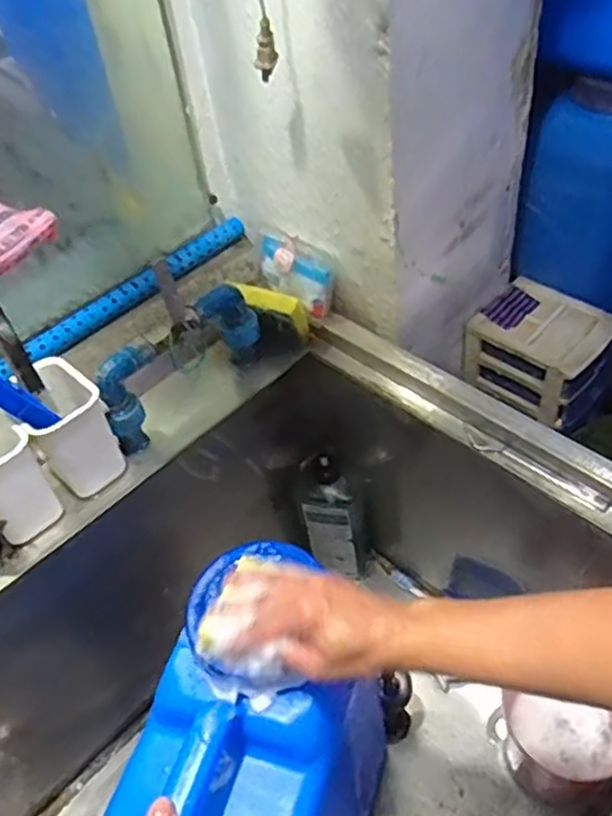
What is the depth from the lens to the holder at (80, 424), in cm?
67.7
